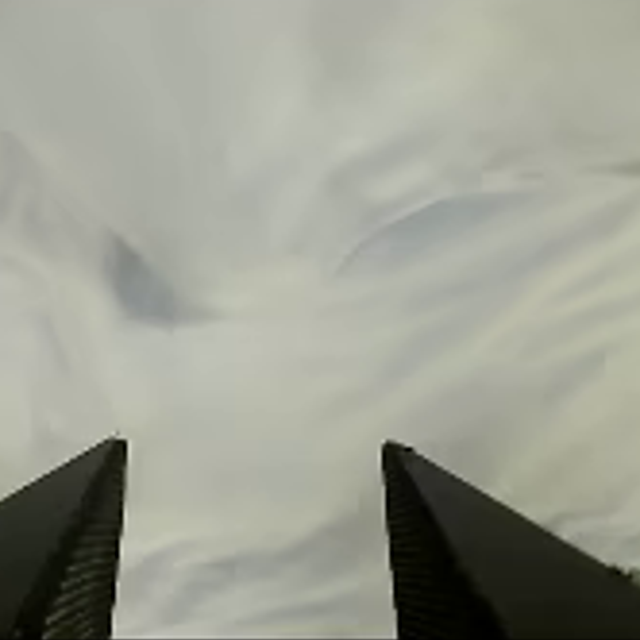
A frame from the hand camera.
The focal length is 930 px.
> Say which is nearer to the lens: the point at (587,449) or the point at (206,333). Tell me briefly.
The point at (206,333) is nearer.
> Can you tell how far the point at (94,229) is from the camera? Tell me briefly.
The depth is 209 millimeters.
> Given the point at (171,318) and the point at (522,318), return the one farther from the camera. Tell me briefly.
The point at (522,318) is farther.
